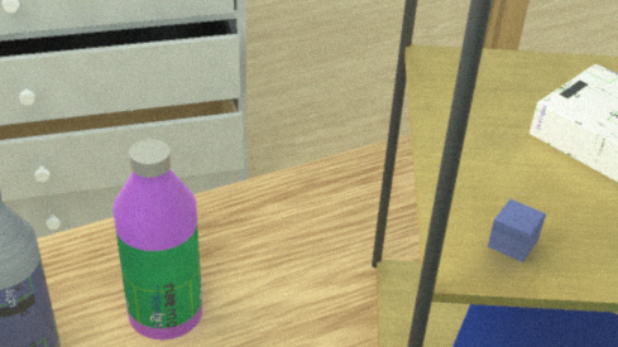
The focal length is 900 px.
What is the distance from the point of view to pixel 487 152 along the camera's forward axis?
589 mm

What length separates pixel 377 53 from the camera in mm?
2552

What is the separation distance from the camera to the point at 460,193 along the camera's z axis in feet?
1.82

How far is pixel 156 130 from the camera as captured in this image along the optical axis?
5.696 ft

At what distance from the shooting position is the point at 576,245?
20.61 inches

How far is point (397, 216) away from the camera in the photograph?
89.4 cm

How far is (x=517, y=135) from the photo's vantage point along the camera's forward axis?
60.4 cm

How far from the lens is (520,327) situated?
0.66 m

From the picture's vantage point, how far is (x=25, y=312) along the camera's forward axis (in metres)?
0.68
